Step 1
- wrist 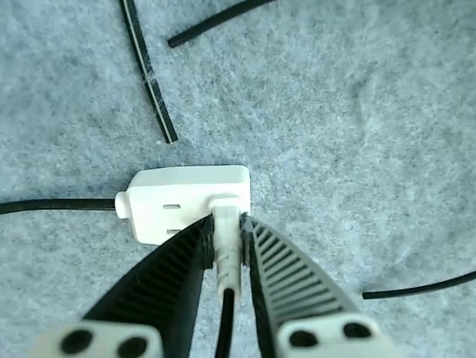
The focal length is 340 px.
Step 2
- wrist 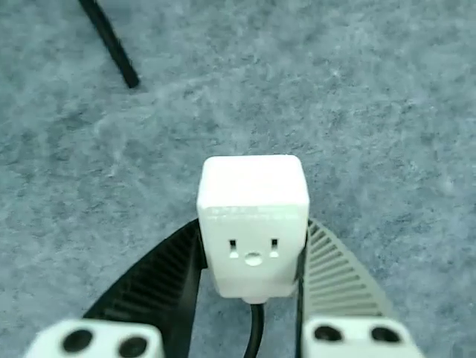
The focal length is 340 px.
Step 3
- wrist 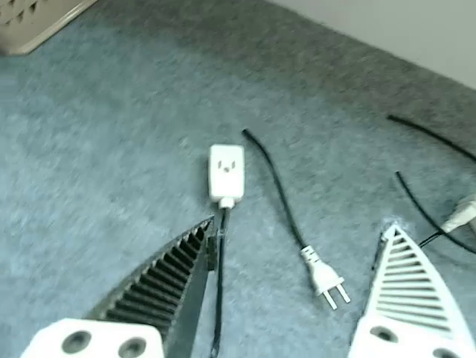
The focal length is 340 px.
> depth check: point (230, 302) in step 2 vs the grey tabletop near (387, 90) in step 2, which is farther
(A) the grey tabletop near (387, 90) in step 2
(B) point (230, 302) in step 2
B
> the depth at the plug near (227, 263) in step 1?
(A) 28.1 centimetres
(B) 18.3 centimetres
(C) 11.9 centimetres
C
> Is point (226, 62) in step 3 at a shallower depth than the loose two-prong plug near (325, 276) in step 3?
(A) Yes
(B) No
B
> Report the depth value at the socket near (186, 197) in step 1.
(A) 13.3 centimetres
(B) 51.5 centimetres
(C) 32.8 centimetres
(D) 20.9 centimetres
A
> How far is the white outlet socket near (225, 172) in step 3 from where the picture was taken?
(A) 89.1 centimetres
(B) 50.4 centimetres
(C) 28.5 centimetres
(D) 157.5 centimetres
C
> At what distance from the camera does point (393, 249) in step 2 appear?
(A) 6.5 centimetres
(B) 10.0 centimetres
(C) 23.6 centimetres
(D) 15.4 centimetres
D
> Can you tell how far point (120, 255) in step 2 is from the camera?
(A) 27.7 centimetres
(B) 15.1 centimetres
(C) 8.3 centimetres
B
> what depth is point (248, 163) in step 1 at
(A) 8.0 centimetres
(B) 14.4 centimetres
B
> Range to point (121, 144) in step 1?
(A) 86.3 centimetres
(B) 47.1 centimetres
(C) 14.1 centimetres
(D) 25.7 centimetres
C
